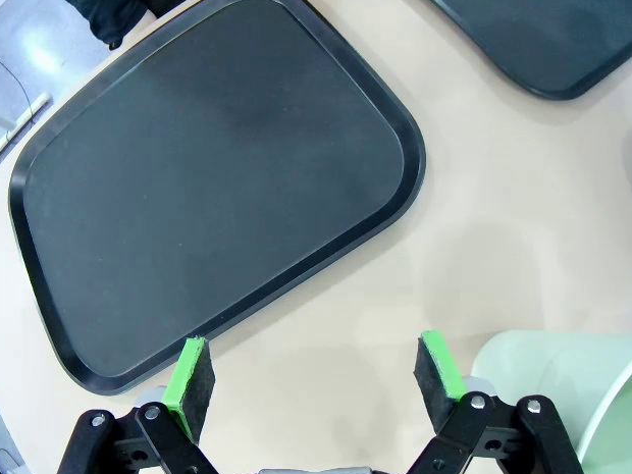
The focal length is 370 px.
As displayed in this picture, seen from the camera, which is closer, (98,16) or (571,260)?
(571,260)

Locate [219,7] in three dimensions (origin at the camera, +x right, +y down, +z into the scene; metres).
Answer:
(-0.090, -0.217, 0.293)

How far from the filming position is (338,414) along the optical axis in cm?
24.0

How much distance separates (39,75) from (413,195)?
81.85 inches

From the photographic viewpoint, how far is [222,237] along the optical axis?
0.861 feet

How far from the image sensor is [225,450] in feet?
0.798

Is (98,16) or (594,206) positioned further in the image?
(98,16)

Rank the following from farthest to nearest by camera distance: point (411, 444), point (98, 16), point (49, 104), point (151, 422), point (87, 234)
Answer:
point (49, 104) > point (98, 16) > point (87, 234) > point (411, 444) > point (151, 422)

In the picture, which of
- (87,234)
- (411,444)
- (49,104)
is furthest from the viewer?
(49,104)

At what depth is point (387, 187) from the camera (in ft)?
0.840

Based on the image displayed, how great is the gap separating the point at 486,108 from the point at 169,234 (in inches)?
10.50

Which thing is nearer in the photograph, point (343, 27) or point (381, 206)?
point (381, 206)

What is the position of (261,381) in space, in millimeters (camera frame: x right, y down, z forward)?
(-39, 103, 249)

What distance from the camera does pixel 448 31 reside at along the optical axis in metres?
0.273

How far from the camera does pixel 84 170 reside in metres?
0.284

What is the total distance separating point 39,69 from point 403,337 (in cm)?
215.1

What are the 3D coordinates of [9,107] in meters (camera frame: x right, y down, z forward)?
(-1.673, -0.719, 1.421)

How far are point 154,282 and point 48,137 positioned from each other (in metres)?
0.202

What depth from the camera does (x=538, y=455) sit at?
0.227 feet

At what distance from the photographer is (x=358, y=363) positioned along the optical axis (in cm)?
24.4

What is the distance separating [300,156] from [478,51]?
0.595ft

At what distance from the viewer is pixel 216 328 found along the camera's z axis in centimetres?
24.2

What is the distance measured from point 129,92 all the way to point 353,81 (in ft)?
0.658
